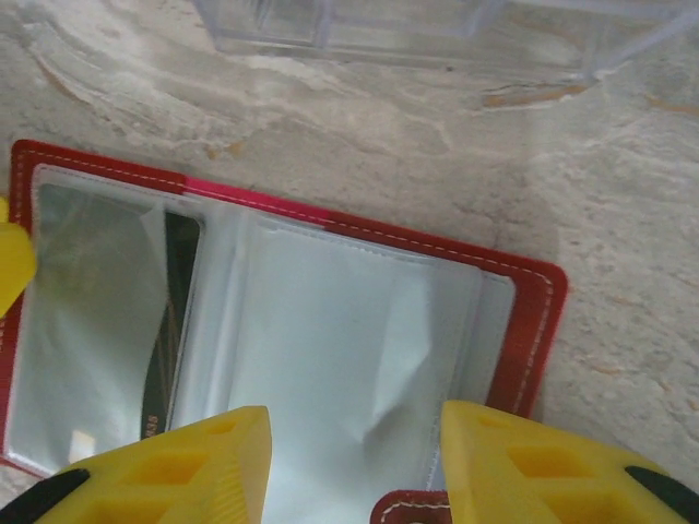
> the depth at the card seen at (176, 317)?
12.2 centimeters
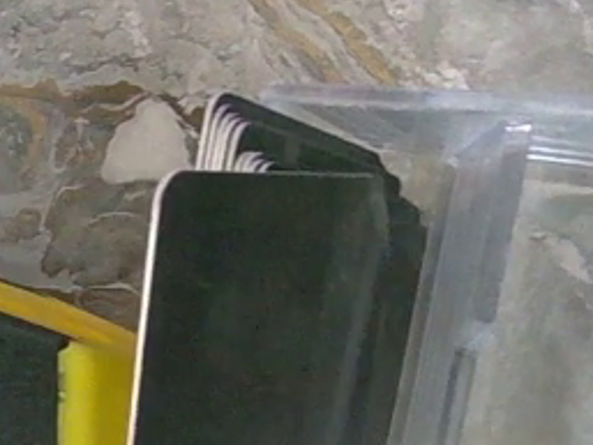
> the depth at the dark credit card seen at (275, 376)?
8.9 centimeters
